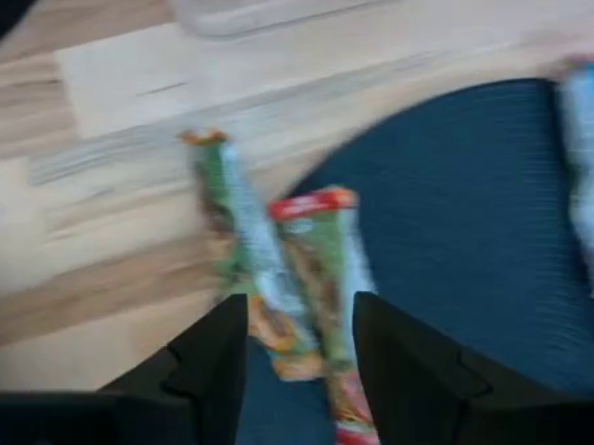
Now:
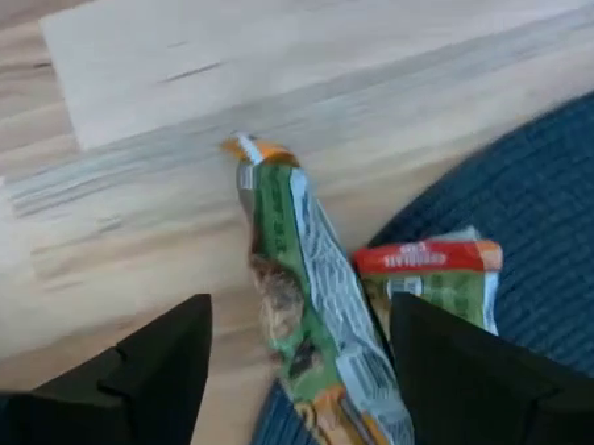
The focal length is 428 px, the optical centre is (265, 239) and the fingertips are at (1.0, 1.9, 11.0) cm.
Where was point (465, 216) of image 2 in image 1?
[337, 180]
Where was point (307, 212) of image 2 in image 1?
[237, 171]
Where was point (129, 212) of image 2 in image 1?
[116, 182]
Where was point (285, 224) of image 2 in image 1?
[222, 179]
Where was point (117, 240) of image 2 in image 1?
[107, 201]
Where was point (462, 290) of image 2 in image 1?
[334, 221]
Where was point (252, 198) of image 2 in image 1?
[202, 164]
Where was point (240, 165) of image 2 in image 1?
[193, 147]
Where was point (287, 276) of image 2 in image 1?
[224, 212]
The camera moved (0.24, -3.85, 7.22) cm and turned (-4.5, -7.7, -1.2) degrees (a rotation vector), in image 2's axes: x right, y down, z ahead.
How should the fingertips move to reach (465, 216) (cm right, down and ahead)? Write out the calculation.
In image 1: (337, 180)
Lens distortion: small
Without the rotation = (337, 180) rotated by (4.5, 7.7, 1.2) degrees = (401, 145)
Parallax in y = 145 - 216 = -71 px
Pixels from centre = 145 - 239 = -94 px
Depth = (focal length × move down - pixels from centre × move ahead) / parallax = (428 × (-3.85) - (-94) × 7.22) / (-71) = (-1647.8 - (-678.68)) / (-71) = -969.12 / (-71) = 13.6 cm
Right of the camera = (x - centre x) × depth / focal length = (465 - 265) × 13.6 / 428 = 6.4 cm
Down from the camera = (y - centre y) × depth / focal length = (216 - 239) × 13.6 / 428 = -0.7 cm
Offset = (right, down, depth) - fingertips = (6.4, -0.7, 13.6) - (1.0, 1.9, 11.0) = (5.4, -2.6, 2.6) cm
Between the fingers? no
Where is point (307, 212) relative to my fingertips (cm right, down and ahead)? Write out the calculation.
In image 1: (237, 171)
Lens distortion: small
Without the rotation = (237, 171) rotated by (4.5, 7.7, 1.2) degrees = (296, 136)
Parallax in y = 136 - 212 = -76 px
Pixels from centre = 136 - 239 = -103 px
Depth = (focal length × move down - pixels from centre × move ahead) / parallax = (428 × (-3.85) - (-103) × 7.22) / (-76) = (-1647.8 - (-743.66)) / (-76) = -904.14 / (-76) = 11.9 cm
Right of the camera = (x - centre x) × depth / focal length = (307 - 265) × 11.9 / 428 = 1.2 cm
Down from the camera = (y - centre y) × depth / focal length = (212 - 239) × 11.9 / 428 = -0.8 cm
Offset = (right, down, depth) - fingertips = (1.2, -0.8, 11.9) - (1.0, 1.9, 11.0) = (0.2, -2.7, 0.9) cm
Between the fingers? no
